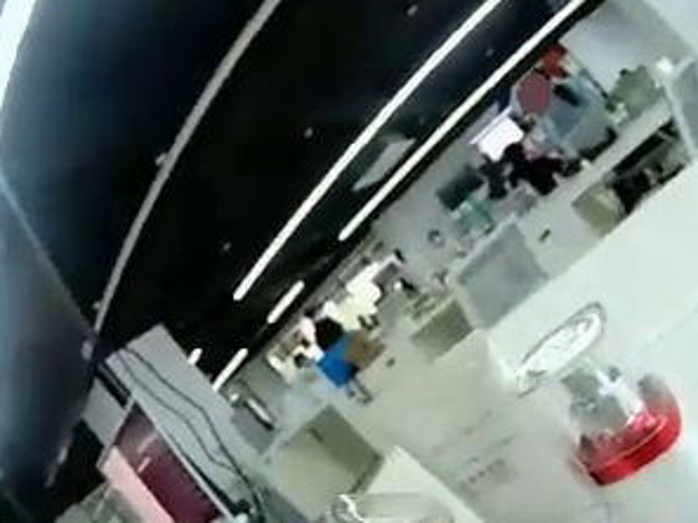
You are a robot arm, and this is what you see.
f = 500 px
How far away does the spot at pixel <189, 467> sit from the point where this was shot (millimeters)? 673 mm, roughly.
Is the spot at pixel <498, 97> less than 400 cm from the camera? No
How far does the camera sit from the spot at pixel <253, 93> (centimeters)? That's 336.7 cm.
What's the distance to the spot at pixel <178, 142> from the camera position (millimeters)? Around 3089 mm.
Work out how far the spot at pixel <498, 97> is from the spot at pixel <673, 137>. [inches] Looks like 105.3 in.
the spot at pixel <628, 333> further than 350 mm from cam Yes
